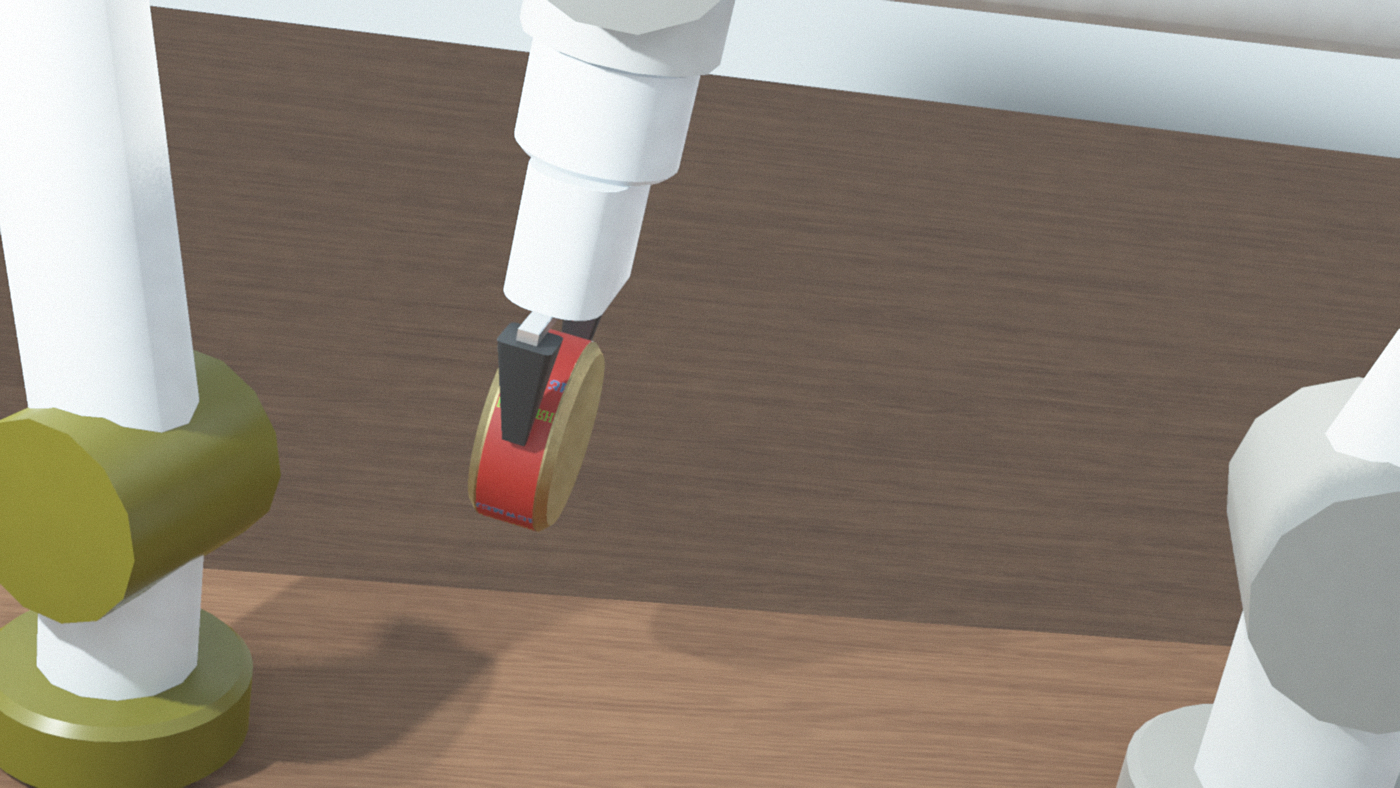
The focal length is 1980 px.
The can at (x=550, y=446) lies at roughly 80.9 centimetres from the camera.
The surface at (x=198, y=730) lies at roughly 78.6 centimetres from the camera.
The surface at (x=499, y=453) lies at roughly 81.2 centimetres from the camera.
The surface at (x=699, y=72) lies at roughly 76.1 centimetres from the camera.
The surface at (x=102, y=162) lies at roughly 71.0 centimetres from the camera.
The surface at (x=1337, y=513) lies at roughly 74.4 centimetres from the camera.
